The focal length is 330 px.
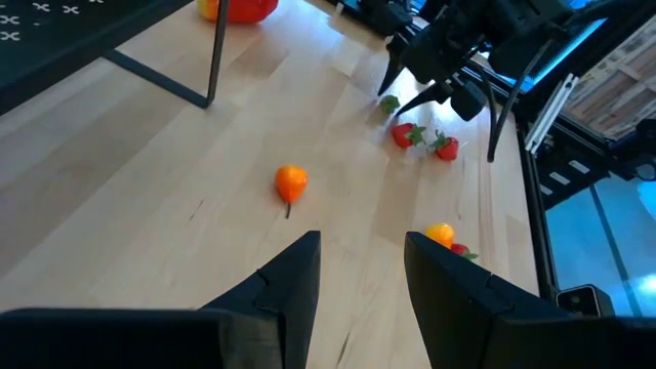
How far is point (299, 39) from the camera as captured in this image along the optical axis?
51.0 cm

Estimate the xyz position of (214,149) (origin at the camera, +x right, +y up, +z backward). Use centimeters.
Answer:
(-11.7, 3.9, -33.5)

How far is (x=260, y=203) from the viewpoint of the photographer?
321mm

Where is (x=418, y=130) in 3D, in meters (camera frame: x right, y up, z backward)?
(0.117, 0.077, -0.442)

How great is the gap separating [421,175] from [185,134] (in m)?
0.29

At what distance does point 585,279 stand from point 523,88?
5.588 ft

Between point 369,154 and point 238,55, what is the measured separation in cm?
21.3

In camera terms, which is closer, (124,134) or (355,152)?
(124,134)

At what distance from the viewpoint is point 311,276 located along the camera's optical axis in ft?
0.27

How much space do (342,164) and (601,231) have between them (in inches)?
101.34

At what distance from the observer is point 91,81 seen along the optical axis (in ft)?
1.06

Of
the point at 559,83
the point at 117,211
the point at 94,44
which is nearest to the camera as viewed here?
the point at 94,44

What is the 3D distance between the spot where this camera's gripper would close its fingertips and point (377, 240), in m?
0.25

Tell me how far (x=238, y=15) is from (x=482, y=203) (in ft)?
1.39

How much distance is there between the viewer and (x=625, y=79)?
9.476 ft

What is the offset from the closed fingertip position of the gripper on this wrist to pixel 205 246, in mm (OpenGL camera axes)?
(-115, -30, -167)

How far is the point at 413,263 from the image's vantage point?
0.314 feet

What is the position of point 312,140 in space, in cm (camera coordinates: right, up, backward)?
(-2.2, 5.6, -39.7)

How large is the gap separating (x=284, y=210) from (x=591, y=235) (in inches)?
98.89

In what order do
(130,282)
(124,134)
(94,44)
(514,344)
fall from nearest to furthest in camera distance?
(514,344)
(94,44)
(130,282)
(124,134)

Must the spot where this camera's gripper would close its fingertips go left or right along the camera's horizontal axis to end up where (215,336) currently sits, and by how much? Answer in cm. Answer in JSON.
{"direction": "left", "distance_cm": 2.2}

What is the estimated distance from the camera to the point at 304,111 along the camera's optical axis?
16.59 inches

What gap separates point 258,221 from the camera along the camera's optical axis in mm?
309

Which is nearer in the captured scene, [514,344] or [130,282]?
[514,344]

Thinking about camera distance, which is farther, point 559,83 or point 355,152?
point 559,83

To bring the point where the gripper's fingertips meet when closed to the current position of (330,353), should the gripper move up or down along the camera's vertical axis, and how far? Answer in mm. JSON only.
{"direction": "down", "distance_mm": 115}

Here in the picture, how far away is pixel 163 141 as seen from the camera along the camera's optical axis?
0.32 m
